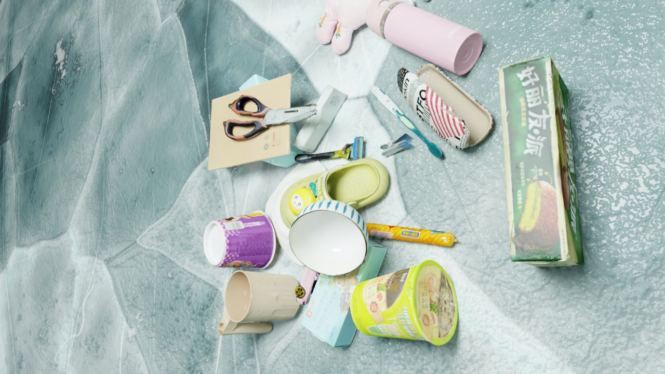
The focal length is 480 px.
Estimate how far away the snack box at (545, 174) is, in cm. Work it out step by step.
Endpoints: (528, 59), (547, 266)
Physical span ≈ 25.4 cm
Span in pixels = √((547 - 528)² + (266 - 59)²) = 208 px
Depth = focal length × physical span / span in pixels = 480 × 25.4 / 208 = 58.6 cm
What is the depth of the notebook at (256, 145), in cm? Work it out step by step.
Endpoints: (290, 74), (209, 169)
Physical span ≈ 23.1 cm
Span in pixels = √((290 - 209)² + (169 - 74)²) = 125 px
Depth = focal length × physical span / span in pixels = 480 × 23.1 / 125 = 88.7 cm
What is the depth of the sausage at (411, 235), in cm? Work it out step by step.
Endpoints: (367, 229), (457, 240)
Physical span ≈ 13.9 cm
Span in pixels = √((457 - 367)² + (240 - 229)²) = 91 px
Depth = focal length × physical span / span in pixels = 480 × 13.9 / 91 = 73.3 cm
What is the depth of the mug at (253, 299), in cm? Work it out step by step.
Endpoints: (224, 303), (299, 303)
Physical span ≈ 12.9 cm
Span in pixels = 299 - 224 = 75 px
Depth = focal length × physical span / span in pixels = 480 × 12.9 / 75 = 82.6 cm
